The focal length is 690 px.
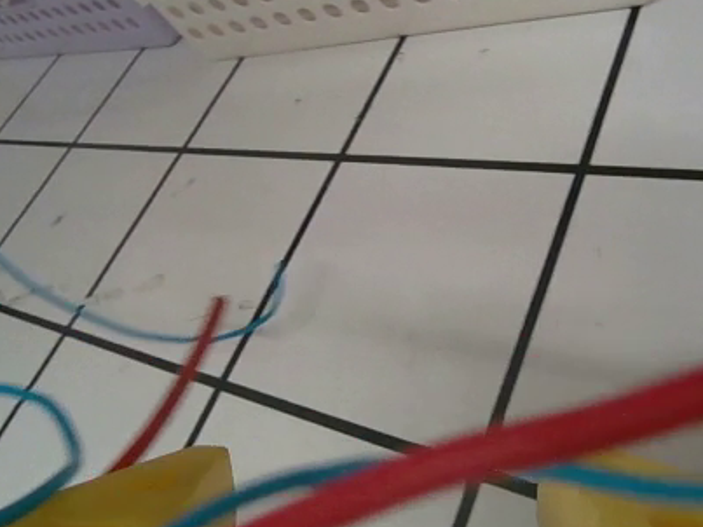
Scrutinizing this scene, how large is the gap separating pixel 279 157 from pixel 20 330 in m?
0.145

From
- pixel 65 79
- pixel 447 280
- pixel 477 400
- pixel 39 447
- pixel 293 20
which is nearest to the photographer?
pixel 477 400

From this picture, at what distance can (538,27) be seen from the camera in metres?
0.262

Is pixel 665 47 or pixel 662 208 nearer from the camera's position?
pixel 662 208

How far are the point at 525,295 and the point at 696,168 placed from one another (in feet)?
0.205

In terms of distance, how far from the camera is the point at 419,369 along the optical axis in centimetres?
20.7

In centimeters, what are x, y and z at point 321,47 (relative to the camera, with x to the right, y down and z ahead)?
(-1.4, -10.3, 32.6)

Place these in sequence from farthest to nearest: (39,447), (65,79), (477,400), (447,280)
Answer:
(65,79)
(39,447)
(447,280)
(477,400)

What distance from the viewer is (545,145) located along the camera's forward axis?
0.229m

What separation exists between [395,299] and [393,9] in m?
0.131

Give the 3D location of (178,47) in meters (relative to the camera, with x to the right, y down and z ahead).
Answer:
(-0.101, -0.127, 0.401)

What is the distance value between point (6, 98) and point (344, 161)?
33.2 cm

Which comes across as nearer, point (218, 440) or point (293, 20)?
point (218, 440)

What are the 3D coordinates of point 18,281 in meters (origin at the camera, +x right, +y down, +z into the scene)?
(-0.164, 0.009, 0.344)

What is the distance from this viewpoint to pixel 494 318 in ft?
0.668

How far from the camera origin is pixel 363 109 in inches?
11.31

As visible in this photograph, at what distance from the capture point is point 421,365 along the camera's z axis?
0.681 ft

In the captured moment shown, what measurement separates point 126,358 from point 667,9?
23.9 cm

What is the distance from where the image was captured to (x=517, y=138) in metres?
0.237

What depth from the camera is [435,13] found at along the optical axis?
27.8 cm

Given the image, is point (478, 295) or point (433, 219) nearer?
point (478, 295)

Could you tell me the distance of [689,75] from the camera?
215mm

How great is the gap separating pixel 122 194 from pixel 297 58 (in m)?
0.109
